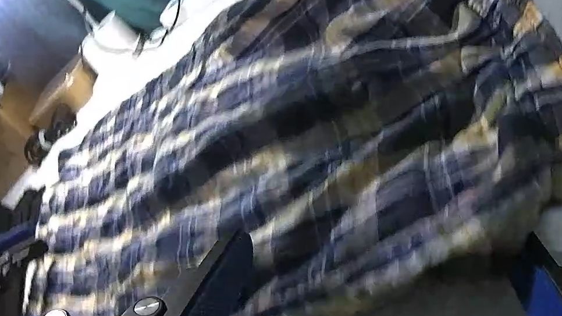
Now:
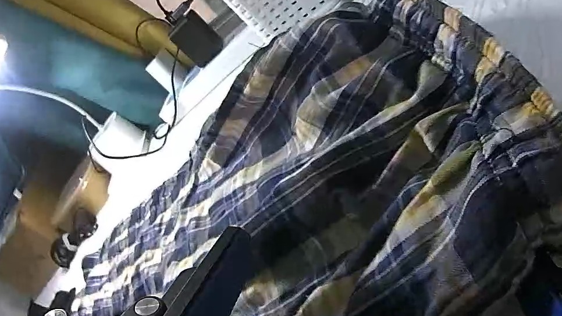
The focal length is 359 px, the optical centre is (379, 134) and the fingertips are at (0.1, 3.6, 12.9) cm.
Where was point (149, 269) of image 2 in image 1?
[137, 153]
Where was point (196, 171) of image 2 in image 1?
[204, 61]
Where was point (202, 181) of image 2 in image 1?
[210, 70]
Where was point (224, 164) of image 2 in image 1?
[238, 56]
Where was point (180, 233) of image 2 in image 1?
[180, 115]
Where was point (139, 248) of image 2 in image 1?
[127, 133]
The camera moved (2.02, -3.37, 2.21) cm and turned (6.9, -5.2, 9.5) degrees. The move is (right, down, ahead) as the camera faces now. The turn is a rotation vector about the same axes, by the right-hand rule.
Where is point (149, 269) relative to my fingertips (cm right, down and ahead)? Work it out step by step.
Same point in image 1: (137, 153)
Lens distortion: too large to triangulate
Depth by eye ≈ 21.7 cm
Right of the camera ≈ -17.5 cm
Down from the camera ≈ 10.3 cm
From the fingertips = (right, down, depth) - fingertips = (-17.5, 10.3, 21.7) - (0.1, 3.6, 12.9) = (-17.6, 6.7, 8.8) cm
If I closed now, would that point be between the fingertips? no
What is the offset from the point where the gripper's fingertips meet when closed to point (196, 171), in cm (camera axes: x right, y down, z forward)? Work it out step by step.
Same point in image 1: (204, 61)
Lens distortion: large, but it has little effect on this depth
Without the rotation = (204, 61) rotated by (-6.9, 5.2, -9.5) degrees = (239, 133)
Shift in x = 239 - 196 = 43 px
Pixels from centre = 239 - 379 = -140 px
Depth = (focal length · move right - pixels from centre · move ahead) / shift = (359 · 2.02 - (-140) · 2.21) / 43 = (725.18 - (-309.4)) / 43 = 1034.58 / 43 = 24.1 cm
Right of the camera ≈ -13.6 cm
Down from the camera ≈ 2.8 cm
From the fingertips = (right, down, depth) - fingertips = (-13.6, 2.8, 24.1) - (0.1, 3.6, 12.9) = (-13.7, -0.8, 11.2) cm
If I closed now, would that point be between the fingertips? no
